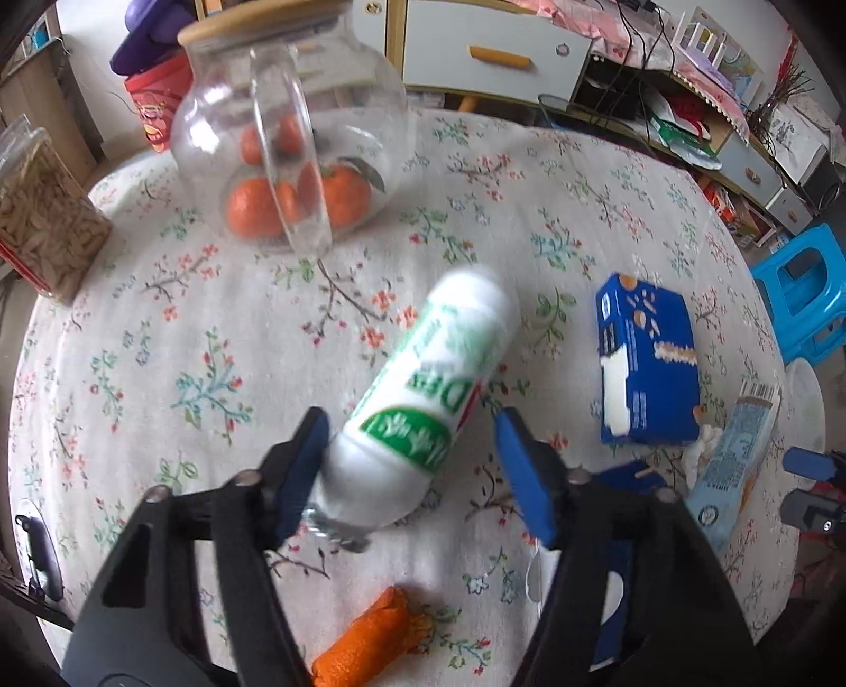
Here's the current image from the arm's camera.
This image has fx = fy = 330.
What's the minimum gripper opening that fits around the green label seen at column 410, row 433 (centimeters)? 1.5 cm, roughly.
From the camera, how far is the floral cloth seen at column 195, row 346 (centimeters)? The depth is 13.9 cm.
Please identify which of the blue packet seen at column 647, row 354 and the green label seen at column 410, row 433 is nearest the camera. The green label is nearer.
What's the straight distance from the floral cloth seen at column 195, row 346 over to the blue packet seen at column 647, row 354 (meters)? Somewhere around 0.228 m.
